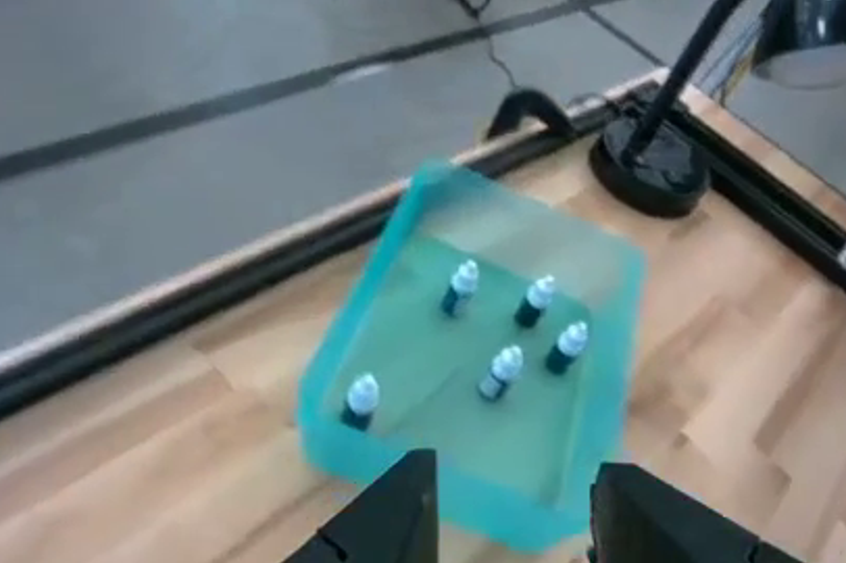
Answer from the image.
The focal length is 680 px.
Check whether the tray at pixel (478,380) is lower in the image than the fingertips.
No.
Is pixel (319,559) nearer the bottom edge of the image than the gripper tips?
Yes.
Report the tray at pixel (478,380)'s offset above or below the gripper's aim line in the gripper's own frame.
Down by 12.1 centimeters.
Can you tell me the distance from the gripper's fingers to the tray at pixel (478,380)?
37.8 centimeters.
